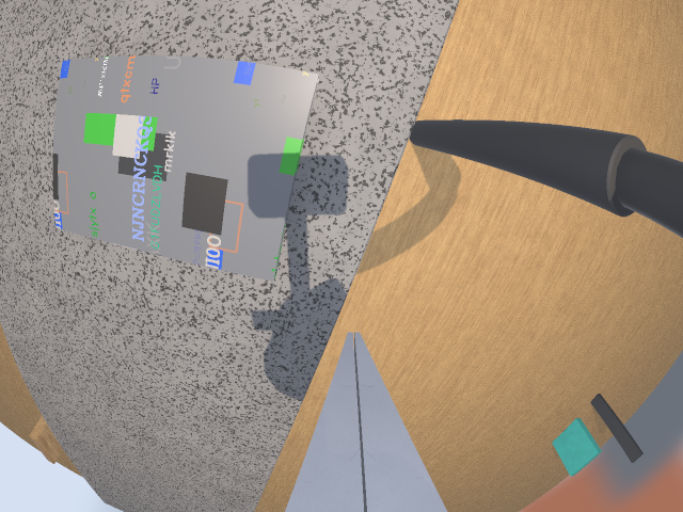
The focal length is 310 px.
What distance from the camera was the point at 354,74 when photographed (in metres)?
0.195

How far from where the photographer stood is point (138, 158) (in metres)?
0.189

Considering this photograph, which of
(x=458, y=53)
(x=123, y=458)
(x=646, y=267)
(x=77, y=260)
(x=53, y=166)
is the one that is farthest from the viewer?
(x=646, y=267)

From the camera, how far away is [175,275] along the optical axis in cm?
25.3

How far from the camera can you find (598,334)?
142.8 cm

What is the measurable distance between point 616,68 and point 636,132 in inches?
13.50

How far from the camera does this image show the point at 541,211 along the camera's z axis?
108.0 centimetres

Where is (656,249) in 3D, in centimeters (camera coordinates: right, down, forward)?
(200.6, -4.4, 120.4)

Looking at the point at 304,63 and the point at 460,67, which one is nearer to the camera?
the point at 304,63

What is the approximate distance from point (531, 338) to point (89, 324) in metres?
1.746

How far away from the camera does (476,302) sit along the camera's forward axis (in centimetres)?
124.0

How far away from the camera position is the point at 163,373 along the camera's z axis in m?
0.304

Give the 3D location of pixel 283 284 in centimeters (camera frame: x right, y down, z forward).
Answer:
(-5.0, 2.4, 26.1)

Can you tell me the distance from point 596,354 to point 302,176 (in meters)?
2.314

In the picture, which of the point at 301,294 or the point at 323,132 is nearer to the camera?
the point at 323,132

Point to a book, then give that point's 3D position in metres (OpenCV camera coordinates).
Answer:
(180, 156), at (-0.116, -0.072, 0.192)

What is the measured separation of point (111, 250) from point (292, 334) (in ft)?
0.653

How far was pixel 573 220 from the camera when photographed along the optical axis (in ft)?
3.613
